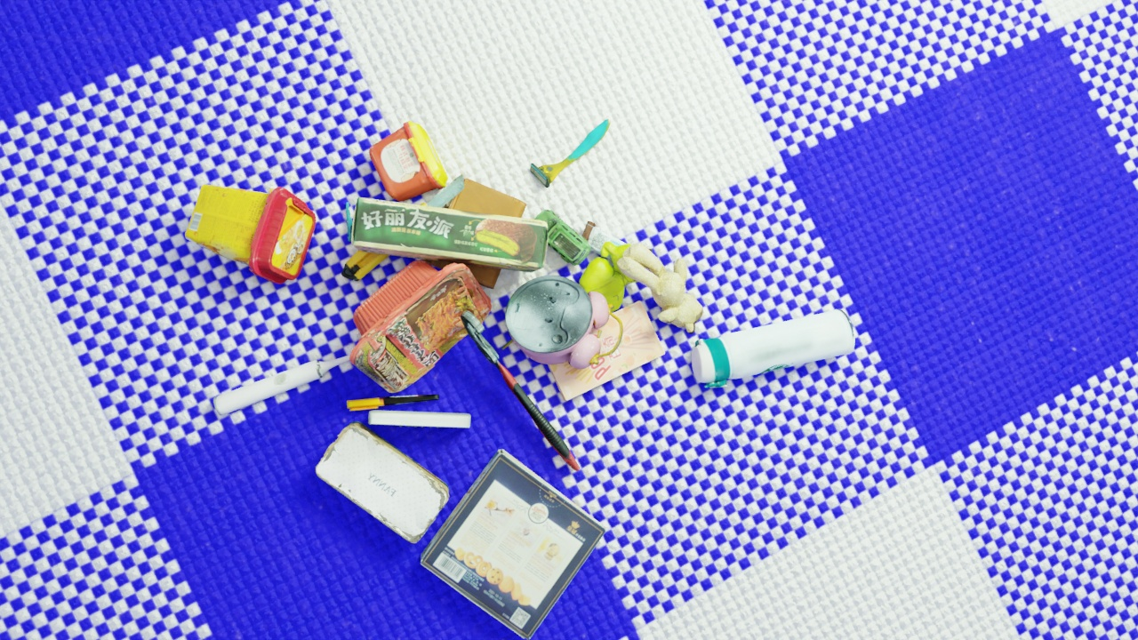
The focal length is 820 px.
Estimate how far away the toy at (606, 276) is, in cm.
113.8
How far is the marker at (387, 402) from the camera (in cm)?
110.8
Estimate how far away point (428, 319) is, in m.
1.022
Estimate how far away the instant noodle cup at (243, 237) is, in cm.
106.3
